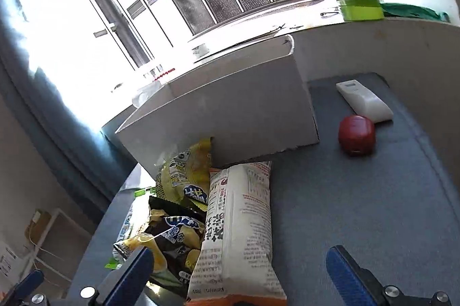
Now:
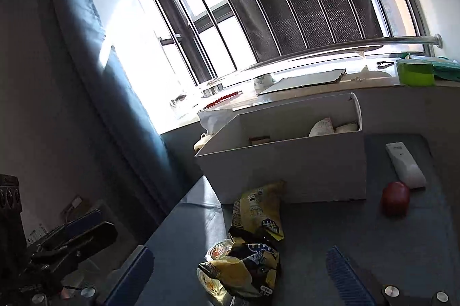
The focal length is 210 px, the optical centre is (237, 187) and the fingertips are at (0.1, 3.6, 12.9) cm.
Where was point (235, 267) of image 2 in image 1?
[147, 246]
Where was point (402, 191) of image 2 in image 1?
[363, 124]
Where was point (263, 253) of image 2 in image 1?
[180, 227]
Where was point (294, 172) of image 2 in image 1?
[224, 124]
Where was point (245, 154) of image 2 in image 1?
[164, 114]
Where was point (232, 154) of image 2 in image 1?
[150, 118]
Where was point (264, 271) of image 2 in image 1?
[183, 252]
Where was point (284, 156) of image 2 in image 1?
[207, 105]
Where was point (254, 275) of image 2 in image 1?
[170, 257]
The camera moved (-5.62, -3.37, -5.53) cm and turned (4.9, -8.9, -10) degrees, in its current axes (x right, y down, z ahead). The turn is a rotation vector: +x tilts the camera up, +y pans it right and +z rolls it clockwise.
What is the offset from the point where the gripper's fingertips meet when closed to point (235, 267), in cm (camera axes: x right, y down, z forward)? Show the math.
Match in image 1: (147, 246)
Lens distortion: too large to triangulate
Depth by eye ≈ 22.7 cm
Right of the camera ≈ -0.2 cm
Down from the camera ≈ 9.1 cm
From the fingertips = (right, down, depth) - fingertips = (-0.2, 9.1, 22.7) - (0.1, 3.6, 12.9) = (-0.3, 5.5, 9.8) cm
Between the fingers? no
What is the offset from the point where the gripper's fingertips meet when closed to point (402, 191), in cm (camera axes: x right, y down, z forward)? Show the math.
Match in image 1: (363, 124)
Lens distortion: too large to triangulate
Depth by eye ≈ 23.4 cm
Right of the camera ≈ 23.8 cm
Down from the camera ≈ 0.5 cm
From the fingertips = (right, down, depth) - fingertips = (23.8, 0.5, 23.4) - (0.1, 3.6, 12.9) = (23.7, -3.1, 10.5) cm
Between the fingers? no
